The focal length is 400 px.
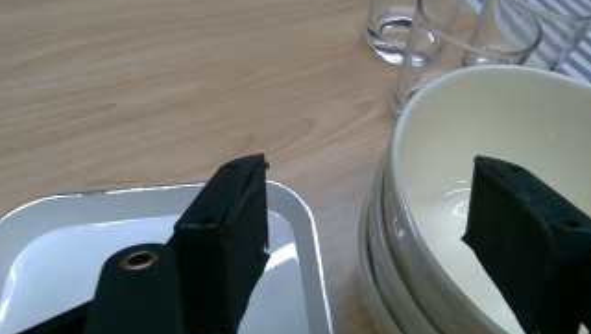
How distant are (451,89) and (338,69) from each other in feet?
0.555

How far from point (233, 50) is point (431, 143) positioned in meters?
0.199

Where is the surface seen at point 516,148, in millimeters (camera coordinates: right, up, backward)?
(101, 8, -175)

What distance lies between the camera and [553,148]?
0.557 ft

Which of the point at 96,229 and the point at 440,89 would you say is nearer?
the point at 440,89

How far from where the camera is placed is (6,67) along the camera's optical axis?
0.288 metres

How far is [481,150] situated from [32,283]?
8.55 inches

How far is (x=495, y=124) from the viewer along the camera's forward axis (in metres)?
0.171

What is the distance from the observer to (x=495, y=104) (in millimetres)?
164

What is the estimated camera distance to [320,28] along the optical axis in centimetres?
34.0

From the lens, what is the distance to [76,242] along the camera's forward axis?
0.209 m

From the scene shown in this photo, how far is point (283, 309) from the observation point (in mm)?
194

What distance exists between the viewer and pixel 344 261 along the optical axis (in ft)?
0.713

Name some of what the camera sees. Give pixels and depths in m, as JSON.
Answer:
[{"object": "stacked cream bowls", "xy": [586, 170], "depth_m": 0.165}, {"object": "small metal tray", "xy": [50, 246], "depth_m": 0.208}]

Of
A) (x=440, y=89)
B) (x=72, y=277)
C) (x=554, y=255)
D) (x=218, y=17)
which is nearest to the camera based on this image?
(x=554, y=255)

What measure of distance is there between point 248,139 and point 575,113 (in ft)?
0.595

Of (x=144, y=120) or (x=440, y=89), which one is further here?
(x=144, y=120)

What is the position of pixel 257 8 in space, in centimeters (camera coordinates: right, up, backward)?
(-3.2, 13.8, -35.1)
